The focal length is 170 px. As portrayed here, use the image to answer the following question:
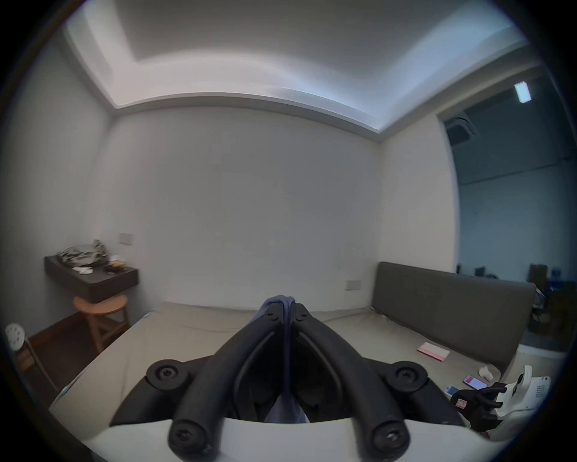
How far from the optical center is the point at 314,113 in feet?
4.559

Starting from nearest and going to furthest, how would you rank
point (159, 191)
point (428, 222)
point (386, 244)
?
point (428, 222), point (159, 191), point (386, 244)

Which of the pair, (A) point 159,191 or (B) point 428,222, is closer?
(B) point 428,222

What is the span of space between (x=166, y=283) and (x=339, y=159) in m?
1.950

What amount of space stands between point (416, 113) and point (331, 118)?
851mm

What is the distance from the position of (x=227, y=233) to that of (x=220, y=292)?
483mm

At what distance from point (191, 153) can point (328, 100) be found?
147.5 centimetres

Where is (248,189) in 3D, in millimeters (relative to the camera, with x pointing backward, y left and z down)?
(-1346, 327, -346)

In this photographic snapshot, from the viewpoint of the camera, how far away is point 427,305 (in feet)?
2.965

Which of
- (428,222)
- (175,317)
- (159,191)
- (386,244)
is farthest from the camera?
(386,244)

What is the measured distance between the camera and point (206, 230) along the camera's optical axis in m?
1.264

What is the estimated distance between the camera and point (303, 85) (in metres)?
1.358

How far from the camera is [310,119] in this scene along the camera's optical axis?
1.484m

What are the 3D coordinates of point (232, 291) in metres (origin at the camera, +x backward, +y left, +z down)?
(-1.292, 0.462, 0.481)

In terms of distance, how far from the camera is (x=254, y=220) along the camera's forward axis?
4.429 feet

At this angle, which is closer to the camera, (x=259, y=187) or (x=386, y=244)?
(x=259, y=187)

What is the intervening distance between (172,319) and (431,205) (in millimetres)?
2118

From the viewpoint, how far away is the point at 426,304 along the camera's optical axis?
913 mm

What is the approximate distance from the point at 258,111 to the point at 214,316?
6.036 ft

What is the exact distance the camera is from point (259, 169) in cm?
136.8

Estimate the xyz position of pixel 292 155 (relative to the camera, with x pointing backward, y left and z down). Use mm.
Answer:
(-1433, -32, -685)

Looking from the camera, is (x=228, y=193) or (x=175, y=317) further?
(x=228, y=193)

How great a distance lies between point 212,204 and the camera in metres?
1.278
